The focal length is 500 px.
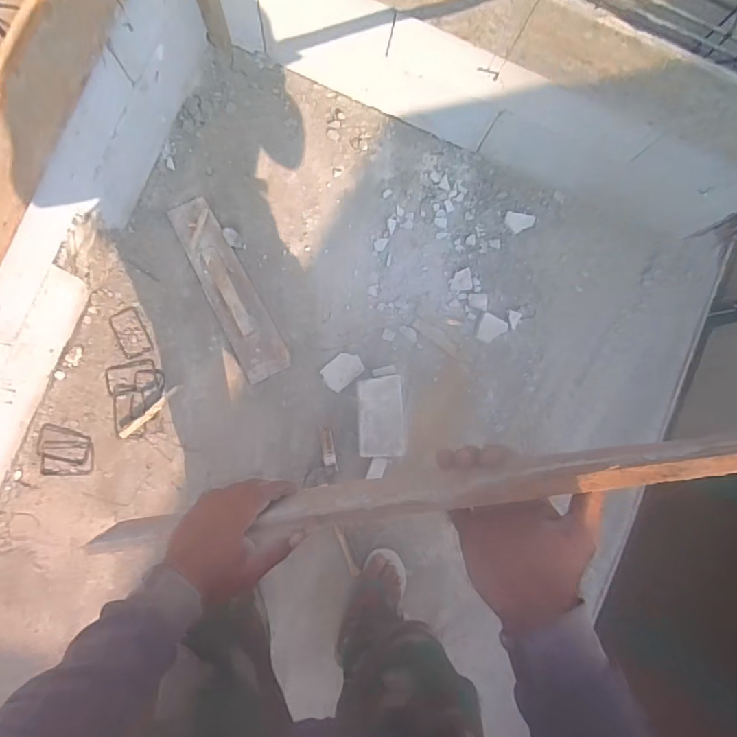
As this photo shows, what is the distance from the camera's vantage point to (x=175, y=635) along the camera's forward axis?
461 mm

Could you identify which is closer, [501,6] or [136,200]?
[501,6]

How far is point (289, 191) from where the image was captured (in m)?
1.321

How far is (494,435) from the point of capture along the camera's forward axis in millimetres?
1307

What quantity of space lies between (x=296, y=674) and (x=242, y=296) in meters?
0.929

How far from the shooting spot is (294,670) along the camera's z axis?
119.5 centimetres

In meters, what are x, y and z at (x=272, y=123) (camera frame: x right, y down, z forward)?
(-0.252, -0.647, 1.320)

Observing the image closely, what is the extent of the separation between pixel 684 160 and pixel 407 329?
2.315 ft

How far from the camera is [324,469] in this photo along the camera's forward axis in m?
1.261

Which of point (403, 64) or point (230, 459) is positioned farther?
point (230, 459)

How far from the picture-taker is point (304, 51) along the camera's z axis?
1237 mm

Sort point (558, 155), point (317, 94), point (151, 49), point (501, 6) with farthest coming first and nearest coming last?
point (317, 94), point (558, 155), point (151, 49), point (501, 6)

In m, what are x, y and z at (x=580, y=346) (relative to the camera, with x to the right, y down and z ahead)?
(0.568, -0.060, 1.343)

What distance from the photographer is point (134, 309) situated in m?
1.275

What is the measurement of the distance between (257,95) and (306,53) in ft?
0.558

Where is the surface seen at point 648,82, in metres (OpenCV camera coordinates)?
(0.494, -0.505, 0.883)

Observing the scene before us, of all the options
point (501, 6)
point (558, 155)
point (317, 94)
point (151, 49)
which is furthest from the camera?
point (317, 94)

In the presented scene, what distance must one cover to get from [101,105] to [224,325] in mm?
525

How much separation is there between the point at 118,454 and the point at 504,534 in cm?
108.9

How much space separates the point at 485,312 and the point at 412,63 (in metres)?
0.611

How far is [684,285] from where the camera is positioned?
1345mm

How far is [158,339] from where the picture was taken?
1.261 meters

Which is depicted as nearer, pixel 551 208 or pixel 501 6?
pixel 501 6
